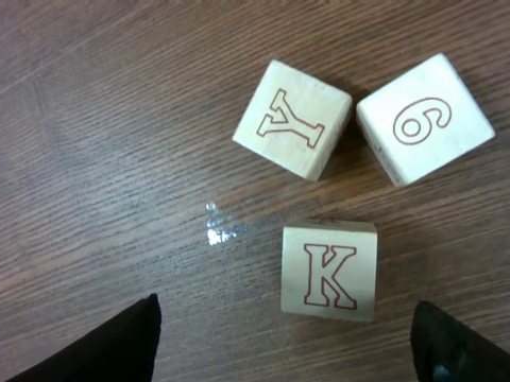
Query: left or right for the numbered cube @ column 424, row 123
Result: right
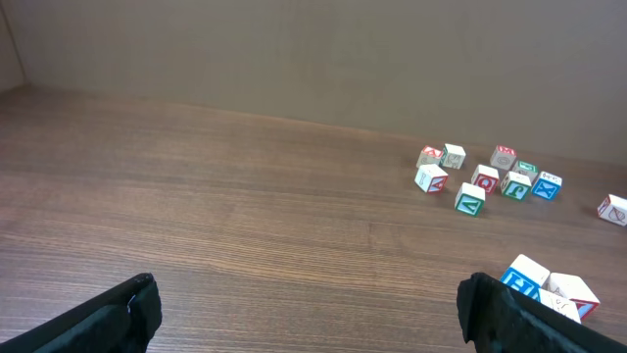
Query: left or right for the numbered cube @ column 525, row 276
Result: right
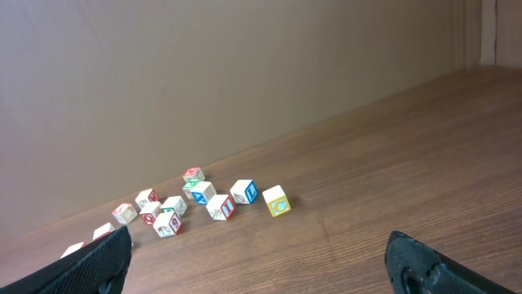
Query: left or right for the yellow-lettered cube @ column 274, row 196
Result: right
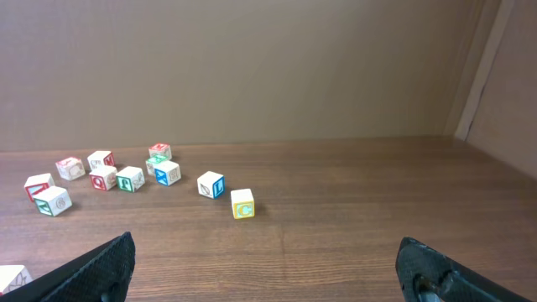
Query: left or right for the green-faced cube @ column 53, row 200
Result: left
